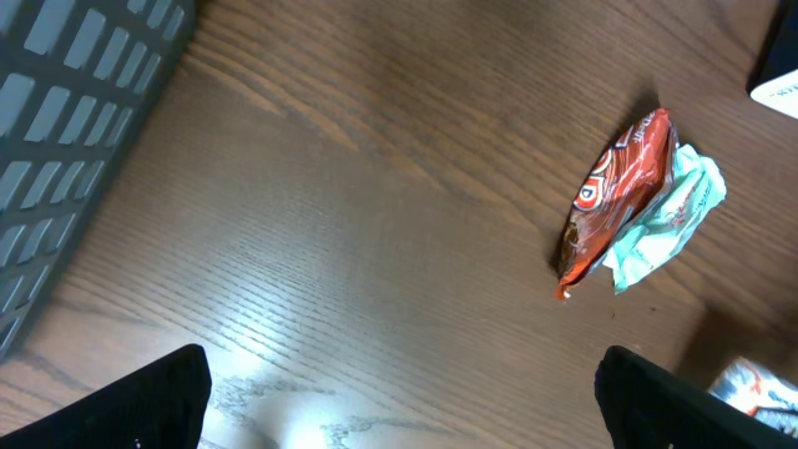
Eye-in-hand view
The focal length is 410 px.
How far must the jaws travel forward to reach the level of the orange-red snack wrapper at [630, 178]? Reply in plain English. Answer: 0.224 m or so.
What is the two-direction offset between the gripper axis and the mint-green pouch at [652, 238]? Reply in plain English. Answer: The alignment correction needed for the mint-green pouch at [652, 238] in the gripper frame is 0.188 m to the right and 0.069 m down.
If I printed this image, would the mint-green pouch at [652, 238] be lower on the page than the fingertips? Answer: No.
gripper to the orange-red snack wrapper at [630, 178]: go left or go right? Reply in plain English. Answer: Right!
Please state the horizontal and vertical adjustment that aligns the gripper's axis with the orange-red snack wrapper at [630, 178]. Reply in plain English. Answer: To line the gripper up with the orange-red snack wrapper at [630, 178] in its own frame, it should move 0.176 m to the right and 0.032 m down.
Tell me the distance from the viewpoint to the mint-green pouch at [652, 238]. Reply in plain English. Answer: The mint-green pouch at [652, 238] sits about 0.301 m away.
